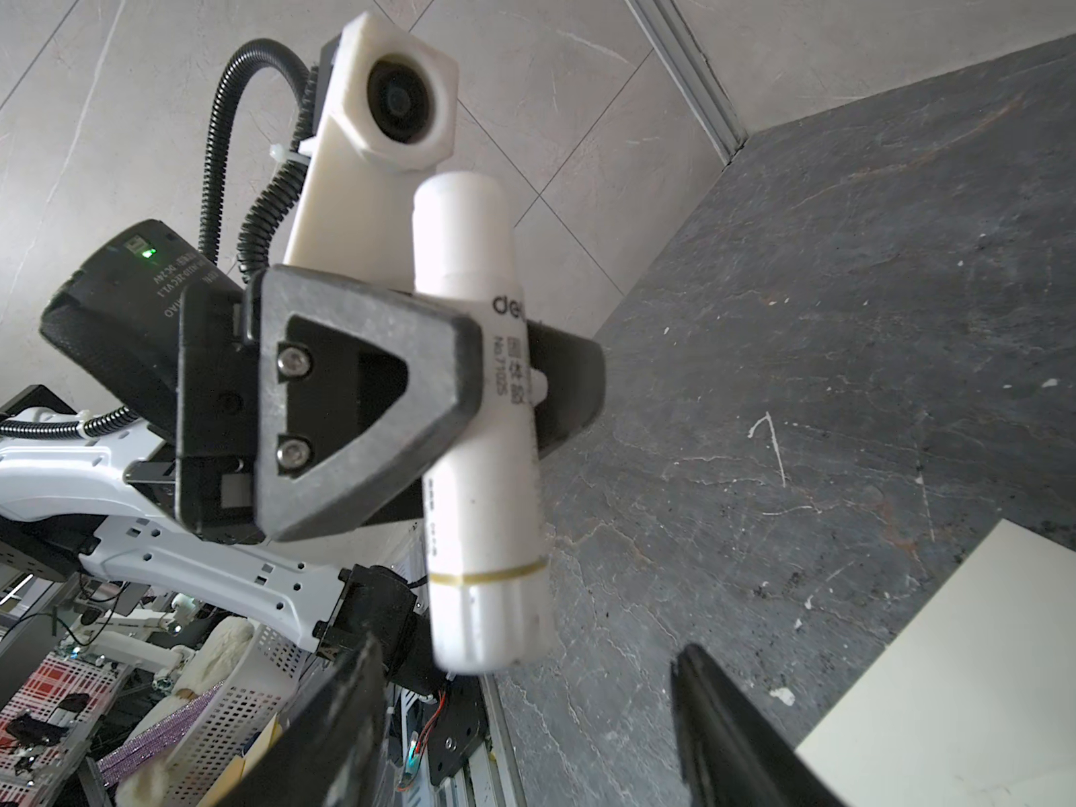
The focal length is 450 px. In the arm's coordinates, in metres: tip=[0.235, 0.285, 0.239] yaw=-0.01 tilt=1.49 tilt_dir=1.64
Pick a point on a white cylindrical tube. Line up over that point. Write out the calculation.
White cylindrical tube: at (488, 573)
Spot straight below the gripper: (524, 662)
Gap right in the image ≈ 0.011 m, after correcting for the viewing angle (in raw pixels, the point is left of the landing spot)
Gap up in the image ≈ 0.002 m
Image right, in the arm's axes = (cos(yaw), sin(yaw)) = (cos(-0.01), sin(-0.01)) = (1.000, -0.010)
Image up, in the arm's axes = (-sin(yaw), cos(yaw)) = (0.010, 1.000)
Move = gap right × image right + gap up × image up = 0.011 × (1.000, -0.010) + 0.002 × (0.010, 1.000) = (0.011, 0.002) m
Goal = tip + move = (0.235, 0.285) + (0.011, 0.002) = (0.246, 0.287) m
Length of the move = √(0.011² + 0.002²) = 0.011 m
Lined up to begin with (within 0.02 m)? 0.011 < 0.02, so yes
